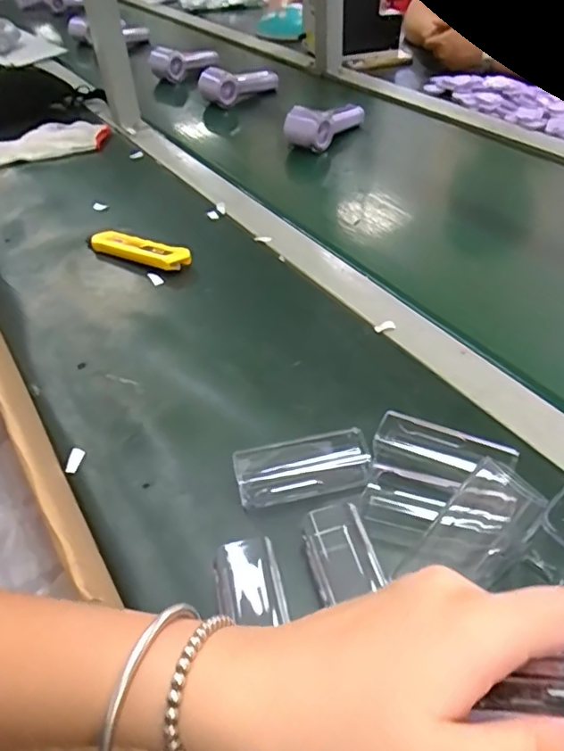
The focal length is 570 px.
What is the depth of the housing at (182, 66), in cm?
124.9
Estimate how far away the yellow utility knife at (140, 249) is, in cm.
67.0
